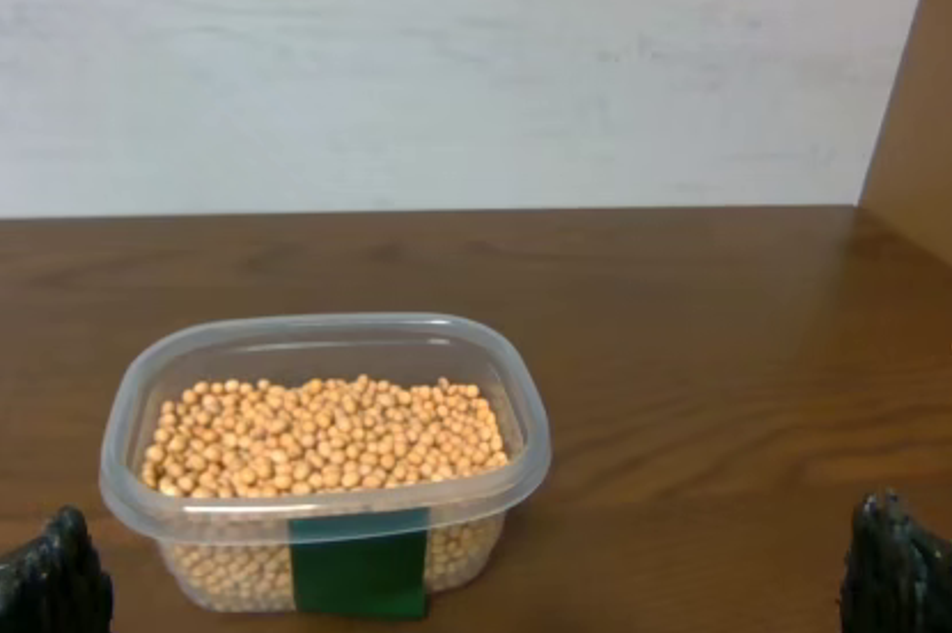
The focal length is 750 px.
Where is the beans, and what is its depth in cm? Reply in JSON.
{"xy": [326, 436], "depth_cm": 27.8}
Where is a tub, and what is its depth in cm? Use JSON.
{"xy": [196, 517], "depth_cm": 23.3}
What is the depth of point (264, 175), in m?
0.58
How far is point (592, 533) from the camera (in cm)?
32.4
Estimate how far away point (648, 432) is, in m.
0.39
